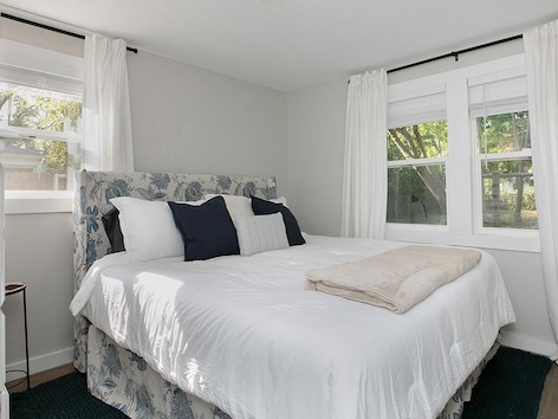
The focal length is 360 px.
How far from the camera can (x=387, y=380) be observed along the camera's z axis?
1.02 m

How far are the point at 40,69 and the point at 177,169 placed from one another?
4.06 ft

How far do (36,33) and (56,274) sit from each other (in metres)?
1.69

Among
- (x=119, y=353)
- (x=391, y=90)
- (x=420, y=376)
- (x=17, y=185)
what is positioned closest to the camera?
(x=420, y=376)

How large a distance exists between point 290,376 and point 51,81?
2654 millimetres

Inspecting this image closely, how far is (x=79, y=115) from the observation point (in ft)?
8.80

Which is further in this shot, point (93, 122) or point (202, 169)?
point (202, 169)

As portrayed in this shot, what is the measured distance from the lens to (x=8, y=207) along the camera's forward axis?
230 cm

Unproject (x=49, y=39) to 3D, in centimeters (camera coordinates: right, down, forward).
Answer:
(-164, -120, 252)

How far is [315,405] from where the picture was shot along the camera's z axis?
3.23ft

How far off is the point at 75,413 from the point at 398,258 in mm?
1974

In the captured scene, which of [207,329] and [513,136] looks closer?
[207,329]

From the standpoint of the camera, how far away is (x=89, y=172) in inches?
95.0

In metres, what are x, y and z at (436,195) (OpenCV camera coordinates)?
(1.45, -0.12, 3.35)

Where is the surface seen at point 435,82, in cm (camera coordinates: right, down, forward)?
(138, -112, 322)

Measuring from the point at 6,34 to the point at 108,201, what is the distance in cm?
126

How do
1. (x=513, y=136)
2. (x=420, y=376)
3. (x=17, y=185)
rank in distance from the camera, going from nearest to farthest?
(x=420, y=376)
(x=17, y=185)
(x=513, y=136)

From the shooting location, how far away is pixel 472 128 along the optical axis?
3.09m

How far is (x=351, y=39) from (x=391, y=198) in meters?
1.54

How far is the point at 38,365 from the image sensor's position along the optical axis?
7.83ft

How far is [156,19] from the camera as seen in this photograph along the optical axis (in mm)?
2513

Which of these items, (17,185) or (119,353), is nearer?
(119,353)

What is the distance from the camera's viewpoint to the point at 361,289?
1.38 metres
